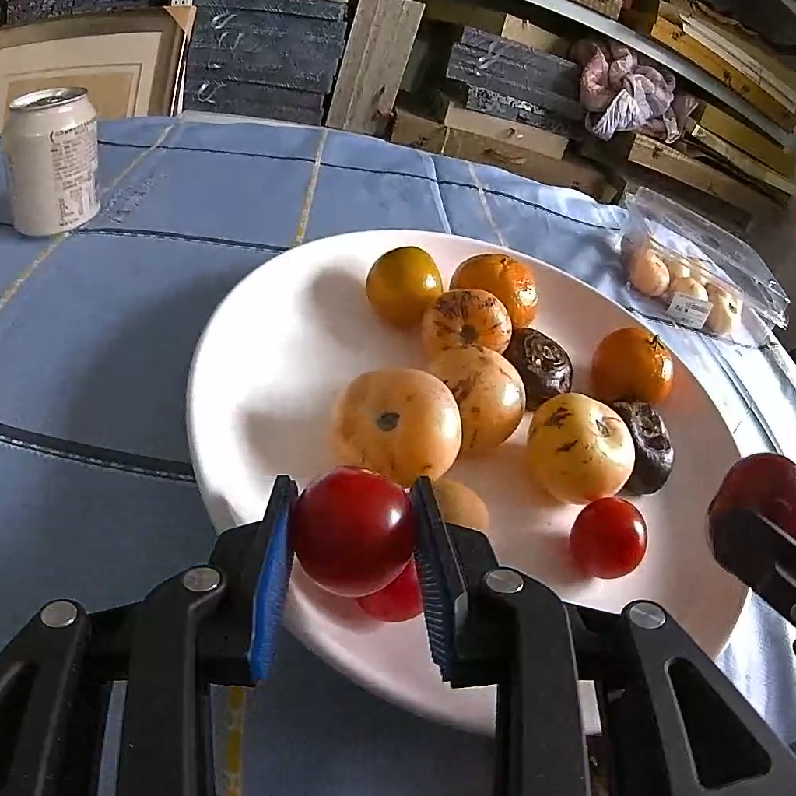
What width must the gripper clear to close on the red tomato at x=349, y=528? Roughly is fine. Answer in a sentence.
The width of the red tomato at x=349, y=528 is 30 mm.
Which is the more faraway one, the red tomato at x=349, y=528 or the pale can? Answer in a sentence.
Between the red tomato at x=349, y=528 and the pale can, the greater distance from the camera belongs to the pale can.
